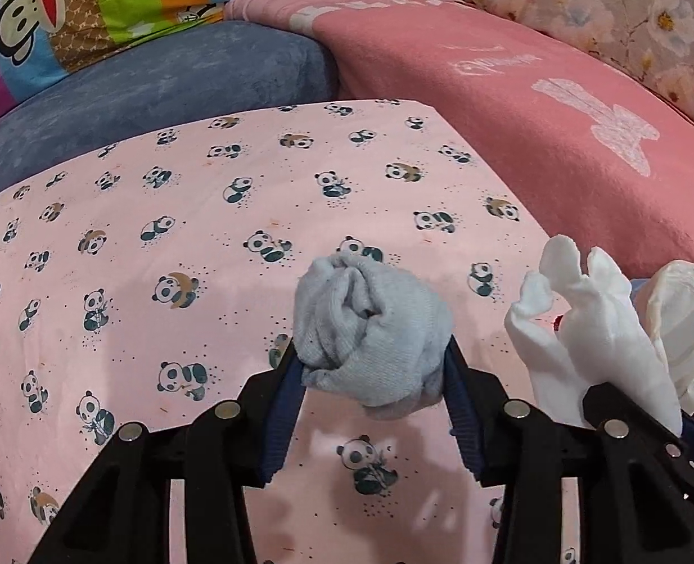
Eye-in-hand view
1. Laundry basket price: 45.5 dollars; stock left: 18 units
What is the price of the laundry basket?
45.5 dollars
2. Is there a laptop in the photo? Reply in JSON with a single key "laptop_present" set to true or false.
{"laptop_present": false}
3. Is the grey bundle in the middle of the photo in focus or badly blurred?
In focus
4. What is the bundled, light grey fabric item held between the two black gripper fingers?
A rolled-up cloth or sock
5. camera to the blue cushion @ x=170, y=84 longer than camera to pixel x=321, y=248? (Y/N)
Y
